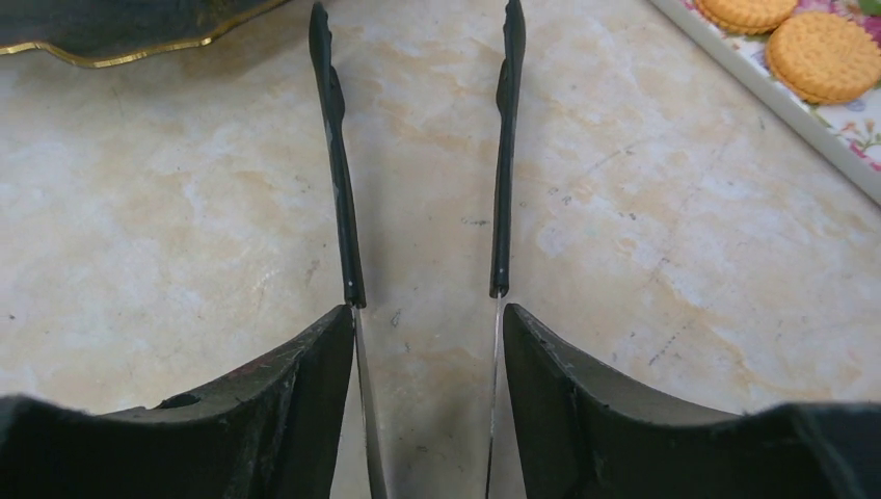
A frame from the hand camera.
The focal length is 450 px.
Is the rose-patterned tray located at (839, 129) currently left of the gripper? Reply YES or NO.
NO
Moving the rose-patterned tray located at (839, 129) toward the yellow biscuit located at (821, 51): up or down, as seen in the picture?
up
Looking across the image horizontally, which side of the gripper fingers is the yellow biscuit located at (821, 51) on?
right
